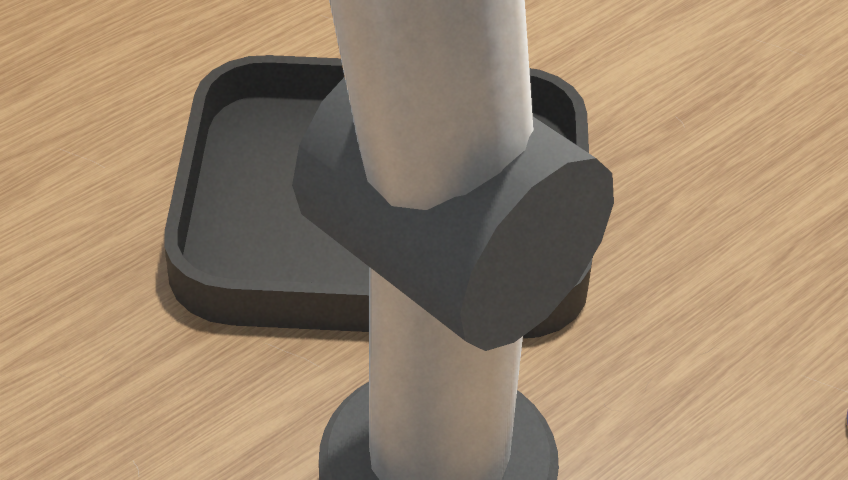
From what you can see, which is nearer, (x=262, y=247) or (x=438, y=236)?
(x=438, y=236)

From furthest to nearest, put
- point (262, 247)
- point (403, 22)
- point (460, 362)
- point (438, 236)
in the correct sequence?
point (262, 247), point (460, 362), point (438, 236), point (403, 22)

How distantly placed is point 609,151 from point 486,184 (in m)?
0.354

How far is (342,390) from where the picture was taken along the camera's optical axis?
748mm

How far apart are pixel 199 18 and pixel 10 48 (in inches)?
4.33

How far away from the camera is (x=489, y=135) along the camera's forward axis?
51.0cm

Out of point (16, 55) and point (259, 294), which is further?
point (16, 55)

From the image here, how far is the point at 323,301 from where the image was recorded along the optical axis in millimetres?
760

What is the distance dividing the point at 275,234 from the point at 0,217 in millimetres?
143

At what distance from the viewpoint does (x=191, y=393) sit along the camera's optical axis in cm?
74.5

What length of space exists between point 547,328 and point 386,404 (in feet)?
0.537

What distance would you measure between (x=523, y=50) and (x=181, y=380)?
31.0 centimetres

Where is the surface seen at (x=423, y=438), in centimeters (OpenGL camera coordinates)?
(0.0, -7.8, -62.8)

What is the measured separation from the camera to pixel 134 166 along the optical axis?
852 mm

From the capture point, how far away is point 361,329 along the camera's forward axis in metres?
0.773

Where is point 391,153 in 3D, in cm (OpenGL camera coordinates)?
(-1.1, 2.8, -51.7)

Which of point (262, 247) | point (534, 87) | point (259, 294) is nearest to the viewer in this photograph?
point (259, 294)

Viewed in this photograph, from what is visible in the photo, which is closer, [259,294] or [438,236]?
[438,236]

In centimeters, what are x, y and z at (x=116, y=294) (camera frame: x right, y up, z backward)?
(-15.1, -2.7, -78.7)

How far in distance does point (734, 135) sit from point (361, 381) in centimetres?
26.9

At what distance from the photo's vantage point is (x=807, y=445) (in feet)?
2.404

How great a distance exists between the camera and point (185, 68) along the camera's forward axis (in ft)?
2.985

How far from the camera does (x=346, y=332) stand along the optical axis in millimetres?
774
